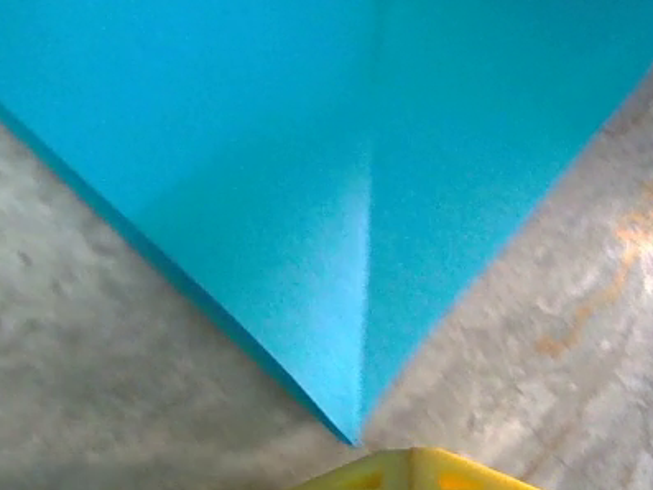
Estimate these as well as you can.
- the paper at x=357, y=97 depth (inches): 3.2
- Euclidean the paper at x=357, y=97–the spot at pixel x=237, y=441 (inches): 1.8
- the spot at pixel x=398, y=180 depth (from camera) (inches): 3.4
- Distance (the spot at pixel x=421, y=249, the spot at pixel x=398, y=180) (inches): 0.4
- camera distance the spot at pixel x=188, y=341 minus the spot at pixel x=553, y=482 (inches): -1.5
